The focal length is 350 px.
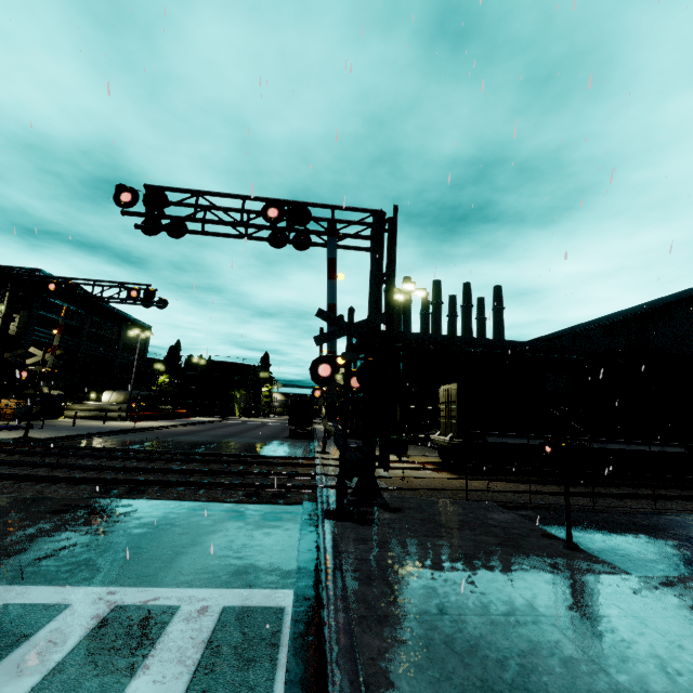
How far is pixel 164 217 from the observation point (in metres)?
10.2

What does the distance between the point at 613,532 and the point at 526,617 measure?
665cm

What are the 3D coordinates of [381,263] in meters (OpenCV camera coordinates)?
(1.11, -2.62, 10.95)

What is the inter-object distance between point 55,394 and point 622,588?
1807 inches

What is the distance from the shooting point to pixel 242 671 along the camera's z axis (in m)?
3.60

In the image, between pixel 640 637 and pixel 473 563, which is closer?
pixel 640 637

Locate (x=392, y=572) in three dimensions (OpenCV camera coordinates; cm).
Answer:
(73, 357, 548)

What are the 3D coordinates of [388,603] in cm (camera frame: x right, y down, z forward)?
(55, 339, 457)

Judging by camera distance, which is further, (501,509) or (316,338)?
(501,509)

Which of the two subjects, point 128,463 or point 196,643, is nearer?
point 196,643

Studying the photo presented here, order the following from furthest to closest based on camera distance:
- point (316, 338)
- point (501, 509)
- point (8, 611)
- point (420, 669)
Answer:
point (501, 509) → point (316, 338) → point (8, 611) → point (420, 669)

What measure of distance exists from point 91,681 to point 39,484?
9411mm

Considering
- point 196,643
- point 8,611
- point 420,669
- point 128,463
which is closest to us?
point 420,669

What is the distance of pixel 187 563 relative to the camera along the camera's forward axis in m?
5.95

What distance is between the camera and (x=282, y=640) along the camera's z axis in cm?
412

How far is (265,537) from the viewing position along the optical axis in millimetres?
7352

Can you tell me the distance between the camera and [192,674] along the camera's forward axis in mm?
3529

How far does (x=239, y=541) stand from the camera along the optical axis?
704cm

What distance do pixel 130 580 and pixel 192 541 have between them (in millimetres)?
1667

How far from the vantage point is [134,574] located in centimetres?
547

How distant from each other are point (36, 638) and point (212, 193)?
33.9 ft

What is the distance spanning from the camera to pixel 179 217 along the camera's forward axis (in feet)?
33.7

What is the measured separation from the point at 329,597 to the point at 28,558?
525cm
